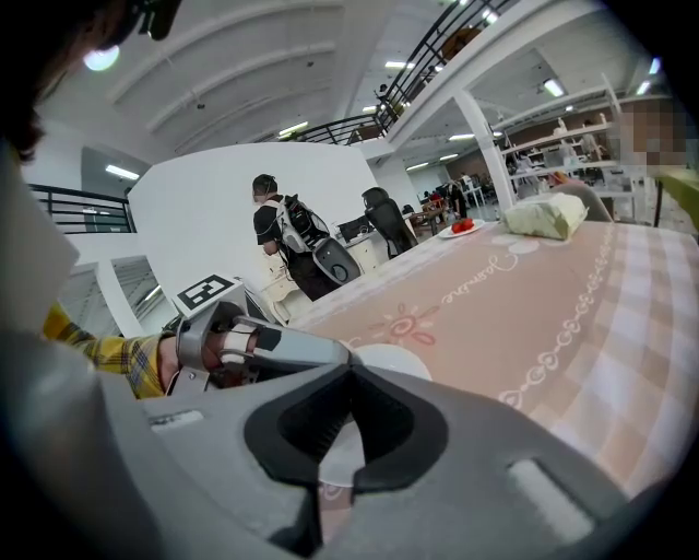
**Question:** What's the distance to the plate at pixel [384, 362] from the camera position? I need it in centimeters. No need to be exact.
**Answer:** 17 centimeters.

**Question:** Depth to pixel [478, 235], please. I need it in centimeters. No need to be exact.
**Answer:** 37 centimeters.

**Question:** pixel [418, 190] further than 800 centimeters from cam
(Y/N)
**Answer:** N.

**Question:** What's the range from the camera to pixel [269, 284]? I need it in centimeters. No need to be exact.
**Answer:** 197 centimeters.

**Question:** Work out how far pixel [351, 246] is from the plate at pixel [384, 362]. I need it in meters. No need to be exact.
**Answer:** 1.69 meters.

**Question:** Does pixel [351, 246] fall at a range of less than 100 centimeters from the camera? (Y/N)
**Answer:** N.

